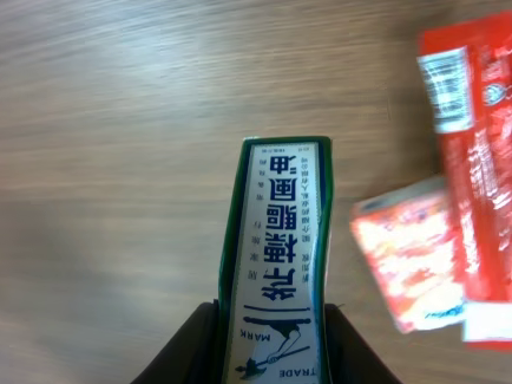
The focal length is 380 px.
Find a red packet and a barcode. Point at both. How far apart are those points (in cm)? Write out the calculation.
Red packet: at (468, 62), depth ≈ 15.6 cm
Barcode: at (442, 65), depth ≈ 16.0 cm
Difference in the image plane ≈ 0.9 cm
Depth difference = 16.0 − 15.6 = 0.4 cm
Straight-line distance = √(difference in the image plane² + depth difference²) = √(0.9² + 0.4²) = 1.0 cm
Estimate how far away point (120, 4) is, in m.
0.221
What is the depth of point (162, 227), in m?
0.275
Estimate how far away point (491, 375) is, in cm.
23.4
